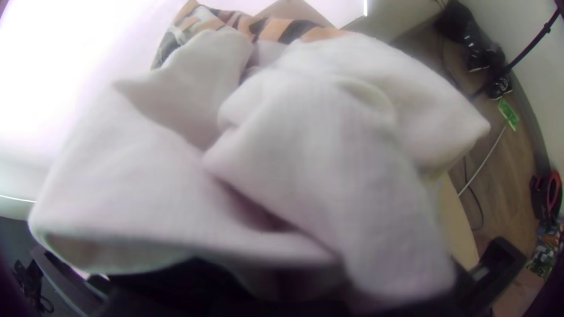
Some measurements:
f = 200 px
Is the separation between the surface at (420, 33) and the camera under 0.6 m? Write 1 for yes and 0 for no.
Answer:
0
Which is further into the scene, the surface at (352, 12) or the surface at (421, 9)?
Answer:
The surface at (421, 9) is the more distant one.
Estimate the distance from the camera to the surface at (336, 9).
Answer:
Somewhere near 0.607 m.
